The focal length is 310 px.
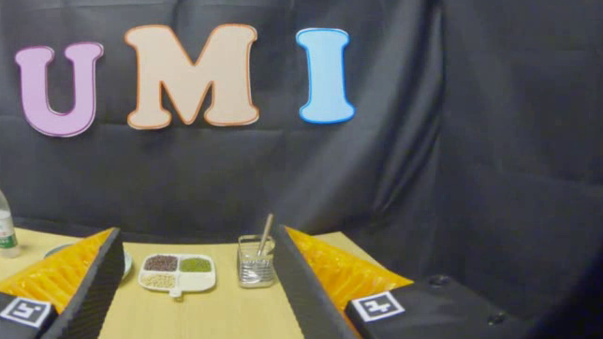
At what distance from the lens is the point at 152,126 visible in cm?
68.3

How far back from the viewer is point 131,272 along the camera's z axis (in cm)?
53.8

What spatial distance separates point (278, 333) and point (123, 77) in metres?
0.732

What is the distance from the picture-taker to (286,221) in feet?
2.773

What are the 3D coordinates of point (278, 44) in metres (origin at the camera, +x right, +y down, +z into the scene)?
(-0.044, -0.360, 0.721)

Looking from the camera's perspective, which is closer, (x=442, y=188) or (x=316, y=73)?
(x=316, y=73)

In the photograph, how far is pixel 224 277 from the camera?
1.904ft

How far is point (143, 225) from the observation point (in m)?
0.755

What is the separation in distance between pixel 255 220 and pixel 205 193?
165 mm

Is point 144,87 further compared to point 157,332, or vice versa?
point 144,87

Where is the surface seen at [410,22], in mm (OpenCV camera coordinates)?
(351, -448, 757)

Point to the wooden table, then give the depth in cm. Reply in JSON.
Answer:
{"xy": [214, 329], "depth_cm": 43.4}

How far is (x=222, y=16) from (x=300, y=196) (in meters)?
0.578

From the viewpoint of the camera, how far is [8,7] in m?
0.444

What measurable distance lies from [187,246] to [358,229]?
494 mm

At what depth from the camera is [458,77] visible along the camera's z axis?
78.5 centimetres

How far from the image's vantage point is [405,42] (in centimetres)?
77.1

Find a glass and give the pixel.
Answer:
(257, 262)

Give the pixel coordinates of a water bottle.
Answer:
(0,221)
